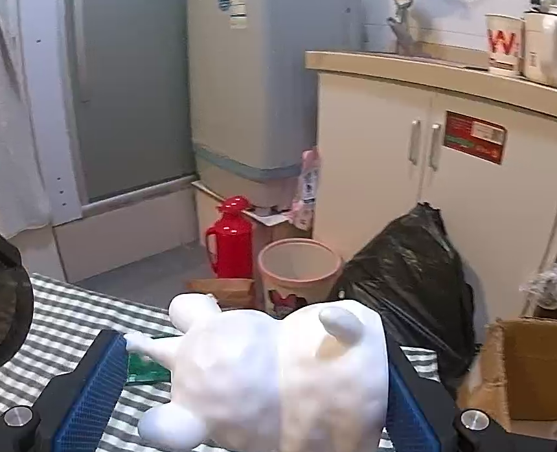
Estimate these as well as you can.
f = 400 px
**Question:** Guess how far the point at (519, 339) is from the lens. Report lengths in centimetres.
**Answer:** ~32.5 cm

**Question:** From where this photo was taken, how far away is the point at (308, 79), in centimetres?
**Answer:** ~112.7 cm

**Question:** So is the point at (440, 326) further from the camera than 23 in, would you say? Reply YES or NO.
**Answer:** YES

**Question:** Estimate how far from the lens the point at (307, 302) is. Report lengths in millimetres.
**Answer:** ~1083 mm

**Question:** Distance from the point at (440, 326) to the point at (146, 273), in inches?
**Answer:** ~42.8 in

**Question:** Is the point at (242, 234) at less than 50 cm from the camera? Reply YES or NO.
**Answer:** NO

